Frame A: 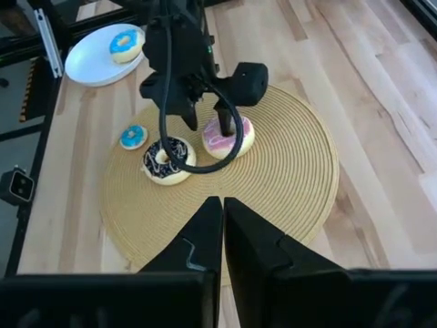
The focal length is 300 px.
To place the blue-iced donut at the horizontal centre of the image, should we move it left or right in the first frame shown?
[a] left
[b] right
[b]
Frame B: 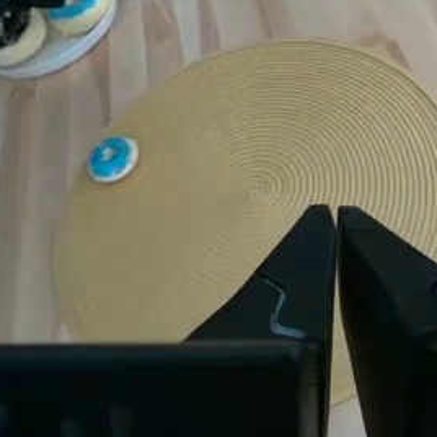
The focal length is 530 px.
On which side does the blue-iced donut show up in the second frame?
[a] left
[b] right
[a]
